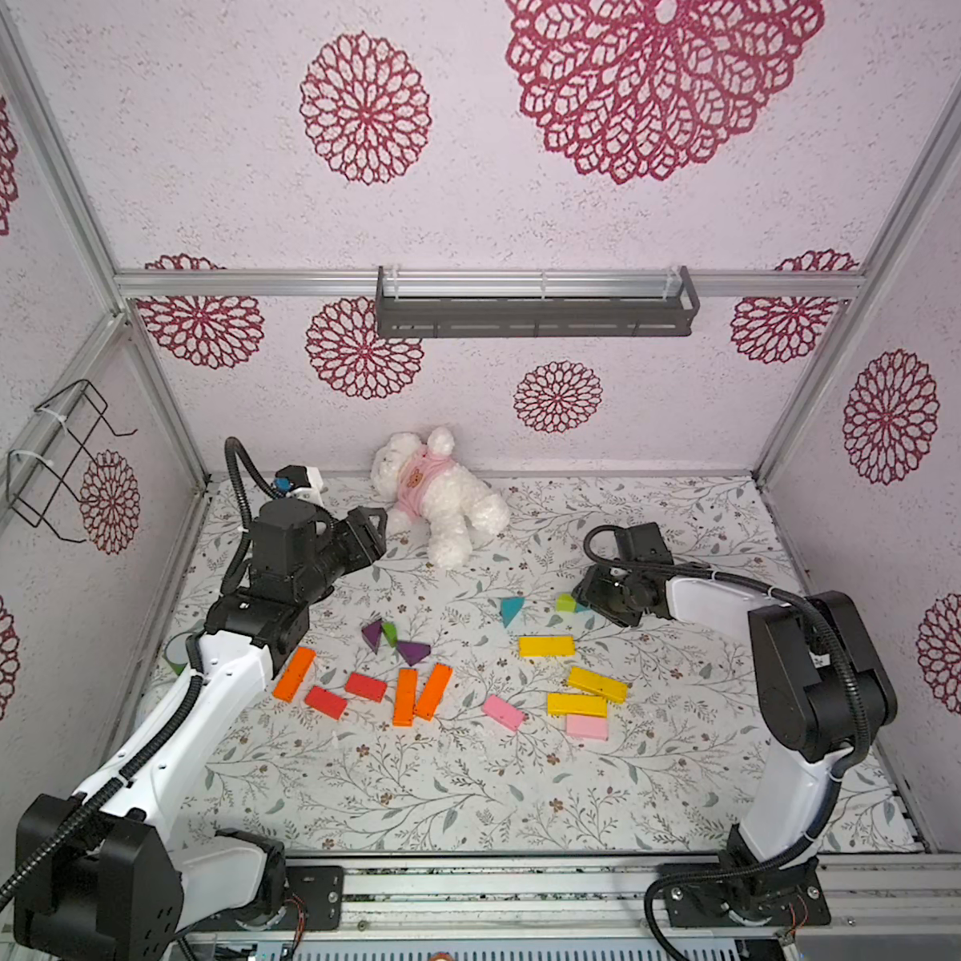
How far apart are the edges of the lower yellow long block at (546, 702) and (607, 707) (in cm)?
9.3
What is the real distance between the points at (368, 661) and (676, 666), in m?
0.499
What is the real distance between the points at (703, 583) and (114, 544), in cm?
90.4
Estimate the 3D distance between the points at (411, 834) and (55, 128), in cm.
105.5
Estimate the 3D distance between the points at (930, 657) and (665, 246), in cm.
72.0
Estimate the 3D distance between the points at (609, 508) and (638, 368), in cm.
27.0
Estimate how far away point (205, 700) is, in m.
0.494
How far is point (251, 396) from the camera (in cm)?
112.5
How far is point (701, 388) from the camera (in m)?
1.129
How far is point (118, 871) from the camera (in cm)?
38.9
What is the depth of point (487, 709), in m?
0.913
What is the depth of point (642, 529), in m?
0.814
